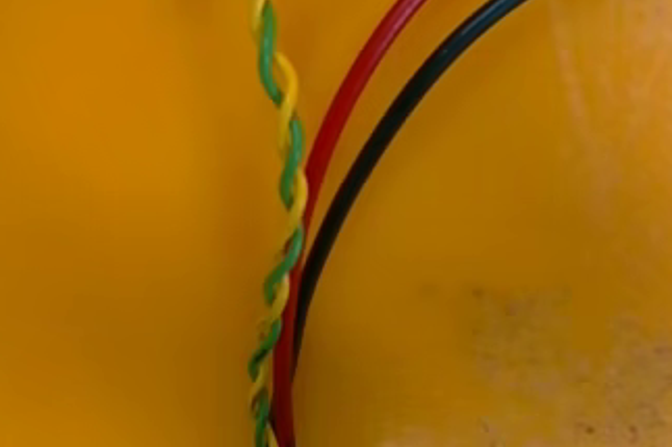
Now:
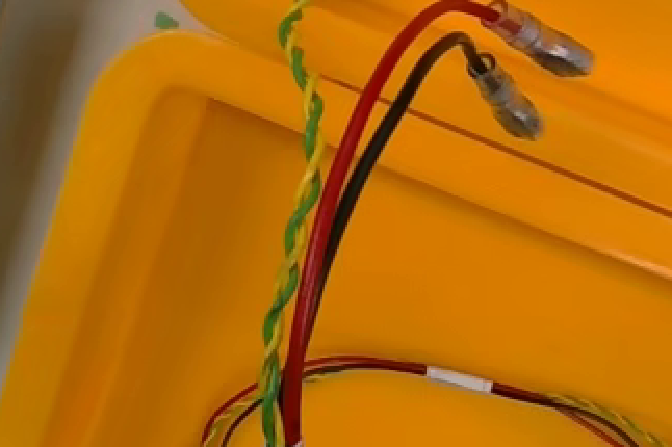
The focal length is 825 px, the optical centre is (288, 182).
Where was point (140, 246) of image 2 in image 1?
out of view
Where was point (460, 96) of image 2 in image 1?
out of view
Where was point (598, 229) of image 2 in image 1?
out of view
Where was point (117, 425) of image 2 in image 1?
out of view
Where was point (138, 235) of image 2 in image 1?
out of view
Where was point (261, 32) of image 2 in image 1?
out of view
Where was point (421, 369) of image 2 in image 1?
out of view
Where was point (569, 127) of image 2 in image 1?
out of view
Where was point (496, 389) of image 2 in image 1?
out of view
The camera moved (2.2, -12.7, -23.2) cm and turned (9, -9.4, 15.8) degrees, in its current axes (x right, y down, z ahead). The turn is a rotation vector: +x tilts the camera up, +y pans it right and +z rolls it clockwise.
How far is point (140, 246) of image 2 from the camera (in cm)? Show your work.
In image 1: out of view, so can't triangulate
Depth by eye ≈ 28.3 cm
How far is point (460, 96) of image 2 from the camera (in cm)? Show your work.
In image 1: out of view, so can't triangulate
Depth by eye ≈ 20.5 cm
